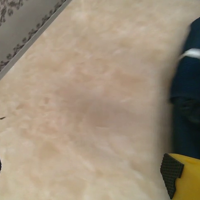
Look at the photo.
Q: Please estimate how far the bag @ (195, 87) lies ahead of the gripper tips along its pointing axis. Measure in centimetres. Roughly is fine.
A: 14 cm
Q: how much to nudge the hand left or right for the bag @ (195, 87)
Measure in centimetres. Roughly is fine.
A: Right 16 cm
